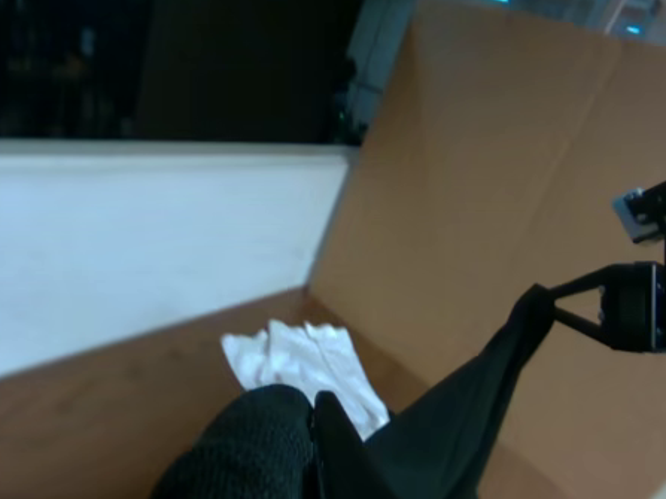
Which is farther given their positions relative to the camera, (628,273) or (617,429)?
(617,429)

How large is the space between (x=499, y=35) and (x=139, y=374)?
923mm

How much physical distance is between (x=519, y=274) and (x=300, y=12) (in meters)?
0.70

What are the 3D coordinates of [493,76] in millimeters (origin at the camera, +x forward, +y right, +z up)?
(959, 309, 335)

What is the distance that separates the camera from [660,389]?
2.833 ft

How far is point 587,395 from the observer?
93.0 centimetres

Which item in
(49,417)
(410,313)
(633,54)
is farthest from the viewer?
(410,313)

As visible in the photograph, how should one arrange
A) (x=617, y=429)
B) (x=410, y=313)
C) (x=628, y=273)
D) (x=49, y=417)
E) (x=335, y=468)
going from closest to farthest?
(x=335, y=468) → (x=628, y=273) → (x=49, y=417) → (x=617, y=429) → (x=410, y=313)

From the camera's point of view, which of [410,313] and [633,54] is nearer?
[633,54]

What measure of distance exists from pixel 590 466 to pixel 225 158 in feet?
2.92

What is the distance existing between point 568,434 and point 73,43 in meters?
1.10

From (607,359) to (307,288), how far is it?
698 millimetres

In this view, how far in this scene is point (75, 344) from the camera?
81.8cm

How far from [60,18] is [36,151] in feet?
0.67

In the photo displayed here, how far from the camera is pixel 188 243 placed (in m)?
0.91

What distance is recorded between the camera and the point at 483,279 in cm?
102.5

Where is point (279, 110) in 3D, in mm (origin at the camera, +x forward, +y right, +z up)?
(1093, -124, 316)

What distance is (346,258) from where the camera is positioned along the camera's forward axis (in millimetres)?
1224

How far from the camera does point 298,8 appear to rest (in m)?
1.00

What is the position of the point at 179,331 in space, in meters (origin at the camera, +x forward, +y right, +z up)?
(0.982, -0.319, -0.170)

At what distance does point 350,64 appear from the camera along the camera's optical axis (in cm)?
121.3

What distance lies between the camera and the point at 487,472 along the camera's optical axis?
3.105ft

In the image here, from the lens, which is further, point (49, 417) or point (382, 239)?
point (382, 239)
